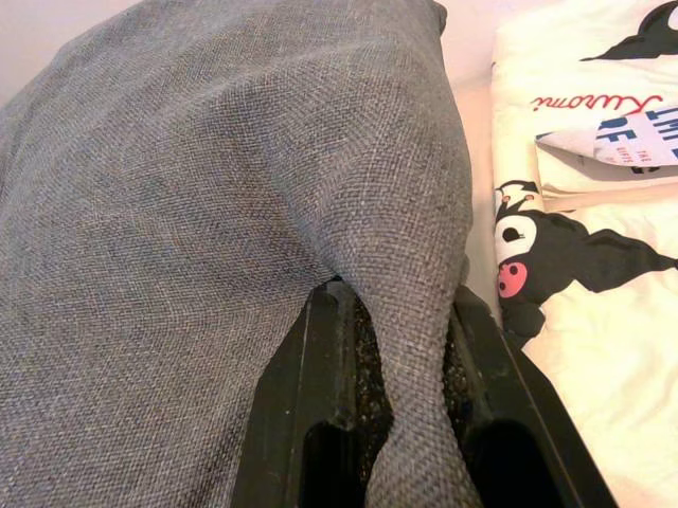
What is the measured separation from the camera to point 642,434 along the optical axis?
27.2cm

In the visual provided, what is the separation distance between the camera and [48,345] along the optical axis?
93 mm

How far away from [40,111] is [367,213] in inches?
5.96

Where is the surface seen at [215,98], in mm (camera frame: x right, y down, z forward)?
(-32, -39, 111)

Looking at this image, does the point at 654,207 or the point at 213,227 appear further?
the point at 654,207

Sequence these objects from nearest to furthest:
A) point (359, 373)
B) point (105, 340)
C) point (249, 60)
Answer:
1. point (359, 373)
2. point (105, 340)
3. point (249, 60)

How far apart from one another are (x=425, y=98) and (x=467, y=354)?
2.31 inches

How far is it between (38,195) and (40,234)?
17 millimetres

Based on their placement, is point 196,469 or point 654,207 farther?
point 654,207

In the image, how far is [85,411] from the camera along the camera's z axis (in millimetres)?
83

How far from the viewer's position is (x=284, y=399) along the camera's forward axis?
6.1 cm

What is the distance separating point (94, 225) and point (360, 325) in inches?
3.00

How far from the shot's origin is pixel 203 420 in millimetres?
83

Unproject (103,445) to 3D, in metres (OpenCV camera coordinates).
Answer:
(-0.043, 0.036, 0.079)

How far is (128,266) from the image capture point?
0.339 ft

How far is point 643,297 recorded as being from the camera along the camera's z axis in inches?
13.11

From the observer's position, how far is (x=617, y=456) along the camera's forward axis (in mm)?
271

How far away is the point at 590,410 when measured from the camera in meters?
0.30

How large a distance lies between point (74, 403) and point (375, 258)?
66 mm

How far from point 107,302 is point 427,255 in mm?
74

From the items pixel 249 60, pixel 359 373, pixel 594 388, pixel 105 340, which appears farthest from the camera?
pixel 594 388

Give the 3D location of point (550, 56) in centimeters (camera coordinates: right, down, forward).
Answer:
(31.5, -28.4, 63.4)

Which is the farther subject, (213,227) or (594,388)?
(594,388)
